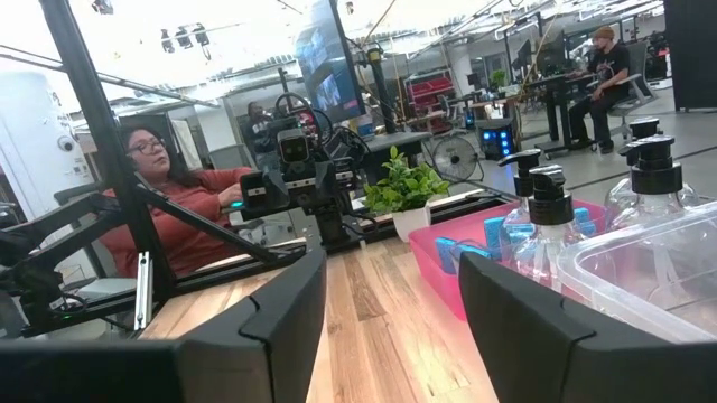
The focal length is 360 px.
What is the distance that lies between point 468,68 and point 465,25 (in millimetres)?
496

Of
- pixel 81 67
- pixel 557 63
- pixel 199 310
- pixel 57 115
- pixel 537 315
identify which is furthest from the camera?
pixel 557 63

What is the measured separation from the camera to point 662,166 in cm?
26.9

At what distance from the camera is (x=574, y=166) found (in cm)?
331.7

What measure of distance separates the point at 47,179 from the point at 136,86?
4.781 ft

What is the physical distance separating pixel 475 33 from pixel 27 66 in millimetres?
4439

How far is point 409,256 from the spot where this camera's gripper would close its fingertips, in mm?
439

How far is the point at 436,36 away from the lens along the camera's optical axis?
4.29 meters

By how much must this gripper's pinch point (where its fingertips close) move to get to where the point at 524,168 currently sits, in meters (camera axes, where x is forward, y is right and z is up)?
(0.216, 0.139, 0.049)

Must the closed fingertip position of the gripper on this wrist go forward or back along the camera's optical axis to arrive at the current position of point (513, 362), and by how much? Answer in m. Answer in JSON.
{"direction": "back", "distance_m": 0.033}

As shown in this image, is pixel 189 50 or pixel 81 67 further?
pixel 189 50

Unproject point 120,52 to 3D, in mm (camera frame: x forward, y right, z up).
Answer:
(3874, -2544, 1619)

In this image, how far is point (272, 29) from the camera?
4156 mm

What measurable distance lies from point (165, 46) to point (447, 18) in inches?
126.56

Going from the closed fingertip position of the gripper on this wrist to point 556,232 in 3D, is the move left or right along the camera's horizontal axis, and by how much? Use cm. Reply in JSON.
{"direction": "right", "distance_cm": 15.6}

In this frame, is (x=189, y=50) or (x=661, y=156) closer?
(x=661, y=156)

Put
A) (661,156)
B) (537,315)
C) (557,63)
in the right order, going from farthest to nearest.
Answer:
(557,63), (661,156), (537,315)

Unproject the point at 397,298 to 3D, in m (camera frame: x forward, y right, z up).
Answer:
(0.447, 0.048, -0.117)

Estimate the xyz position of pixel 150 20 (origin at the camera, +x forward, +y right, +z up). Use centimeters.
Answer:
(388.6, -222.7, 196.1)

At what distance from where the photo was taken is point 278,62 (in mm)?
4263

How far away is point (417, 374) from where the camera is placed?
331 mm

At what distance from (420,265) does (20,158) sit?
12.013ft

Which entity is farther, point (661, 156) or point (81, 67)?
point (81, 67)

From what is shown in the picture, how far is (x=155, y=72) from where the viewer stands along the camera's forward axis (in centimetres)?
400.8

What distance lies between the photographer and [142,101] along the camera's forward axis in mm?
4037

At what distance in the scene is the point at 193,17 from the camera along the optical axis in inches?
156.61

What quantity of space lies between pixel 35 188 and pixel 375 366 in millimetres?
3690
